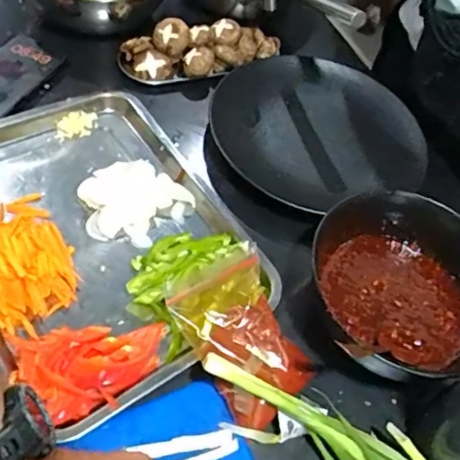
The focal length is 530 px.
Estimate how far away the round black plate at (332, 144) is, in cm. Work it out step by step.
Edges: (210, 100), (426, 172)
True size ≈ 29.3 cm
Apparent size = sqrt((426 - 210)^2 + (172 - 100)^2) = 228 px
Depth = focal length * true size / apparent size = 530 * 29.3 / 228 = 68.1 cm
